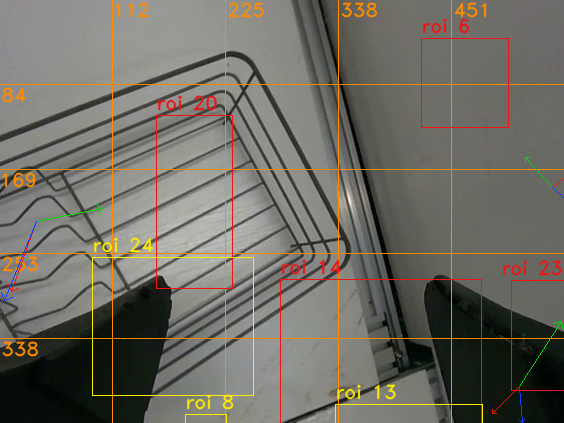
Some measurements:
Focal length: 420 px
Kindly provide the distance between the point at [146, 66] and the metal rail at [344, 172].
Approximately 284 millimetres.

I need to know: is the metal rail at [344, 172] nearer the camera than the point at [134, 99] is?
No.

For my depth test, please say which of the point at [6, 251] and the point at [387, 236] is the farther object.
The point at [387, 236].

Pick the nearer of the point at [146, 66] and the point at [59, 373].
The point at [59, 373].

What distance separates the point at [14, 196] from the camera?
Approximately 443 millimetres.

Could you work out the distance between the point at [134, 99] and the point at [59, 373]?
Approximately 461 millimetres.

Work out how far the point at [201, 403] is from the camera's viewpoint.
Approximately 472 millimetres.

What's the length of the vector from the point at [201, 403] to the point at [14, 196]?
Approximately 298 millimetres.

